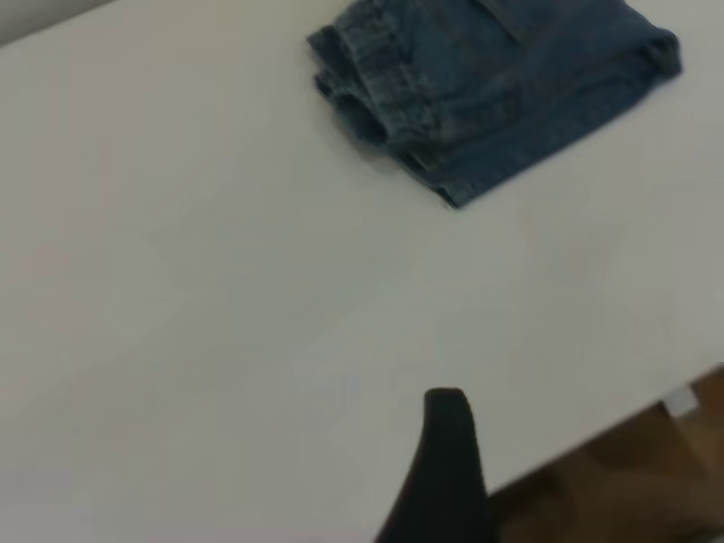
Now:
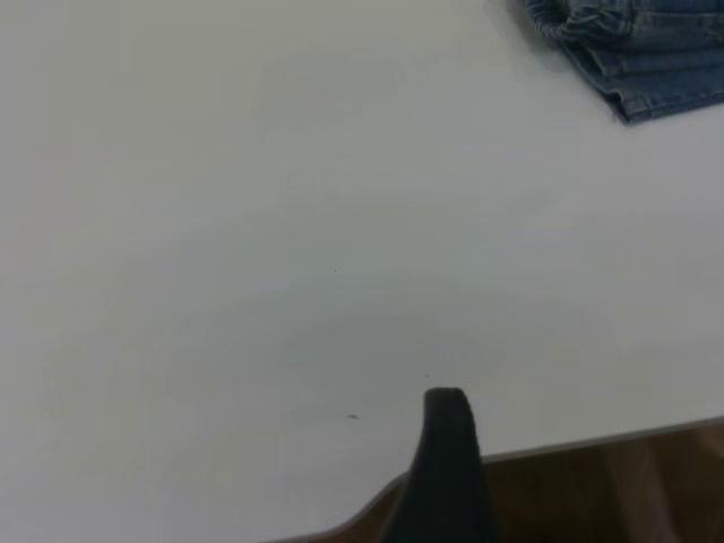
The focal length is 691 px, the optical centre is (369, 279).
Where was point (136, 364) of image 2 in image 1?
out of view
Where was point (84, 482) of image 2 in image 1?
out of view
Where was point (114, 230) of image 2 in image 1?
[8, 477]
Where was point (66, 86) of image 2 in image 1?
out of view
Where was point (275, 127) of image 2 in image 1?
[131, 327]
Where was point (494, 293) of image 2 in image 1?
[372, 429]
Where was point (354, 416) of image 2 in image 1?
out of view
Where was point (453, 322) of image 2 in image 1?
[345, 467]
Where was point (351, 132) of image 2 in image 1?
[204, 313]
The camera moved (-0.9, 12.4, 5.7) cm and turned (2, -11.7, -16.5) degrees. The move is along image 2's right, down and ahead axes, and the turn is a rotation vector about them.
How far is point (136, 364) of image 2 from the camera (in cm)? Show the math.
Same point in image 1: out of view, so can't triangulate
Depth ≈ 41.2 cm
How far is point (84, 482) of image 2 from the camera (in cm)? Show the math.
Same point in image 1: out of view, so can't triangulate
Depth ≈ 38.2 cm
